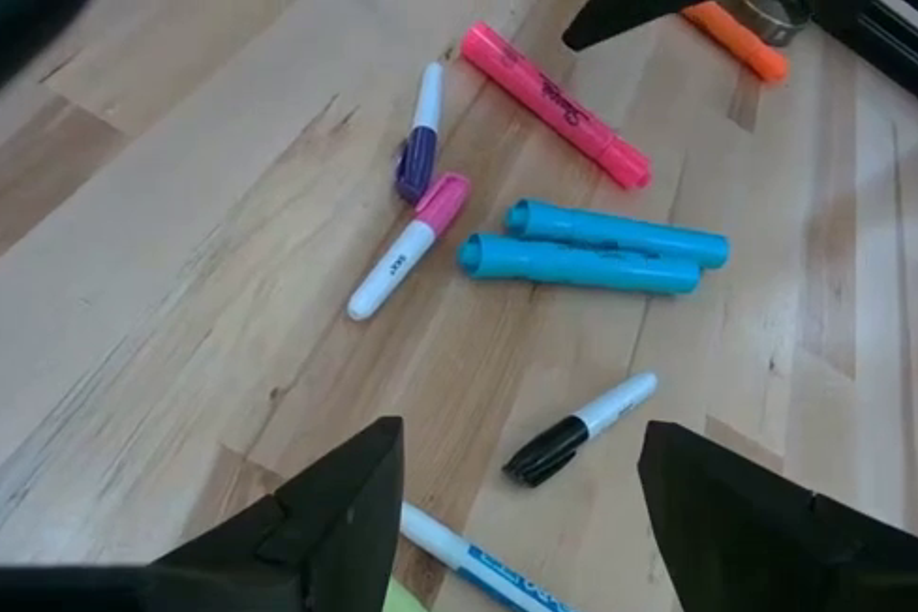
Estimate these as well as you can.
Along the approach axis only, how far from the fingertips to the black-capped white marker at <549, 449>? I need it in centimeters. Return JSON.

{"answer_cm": 10.3}

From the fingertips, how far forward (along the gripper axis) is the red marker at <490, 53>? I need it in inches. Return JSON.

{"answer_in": 9.8}

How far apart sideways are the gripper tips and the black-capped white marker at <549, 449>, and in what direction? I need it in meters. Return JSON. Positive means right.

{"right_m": 0.018}

